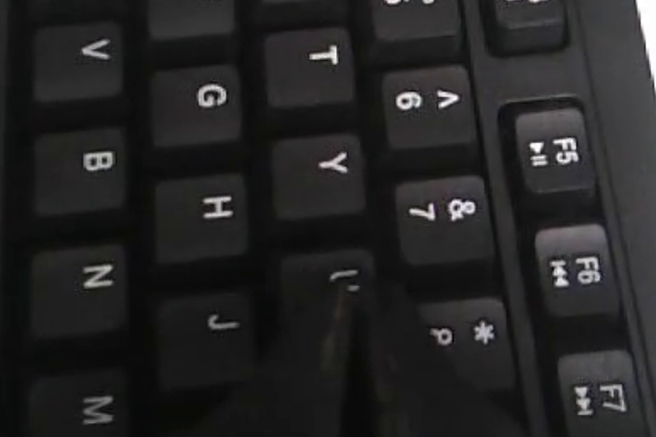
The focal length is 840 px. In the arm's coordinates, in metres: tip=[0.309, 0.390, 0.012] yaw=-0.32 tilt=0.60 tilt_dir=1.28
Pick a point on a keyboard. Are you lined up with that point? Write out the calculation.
Keyboard: pixel (211, 0)
Where the gripper would land if lowered straight down: (355, 387)
Gap right in the picture ≈ -0.026 m
Gap up in the picture ≈ 0.063 m
Picture right, in the arm's axes = (cos(yaw), sin(yaw)) = (cos(-0.32), sin(-0.32)) = (0.949, -0.315)
Picture up, in the arm's axes = (-sin(yaw), cos(yaw)) = (0.315, 0.949)
Move = gap right × picture right + gap up × picture up = -0.026 × (0.949, -0.315) + 0.063 × (0.315, 0.949) = (-0.005, 0.068) m
Goal = tip + move = (0.309, 0.390) + (-0.005, 0.068) = (0.304, 0.458) m
Distance to move = √((-0.005)² + 0.068²) = 0.068 m
Lined up (within 0.02 m)? 0.068 ≥ 0.02, so no
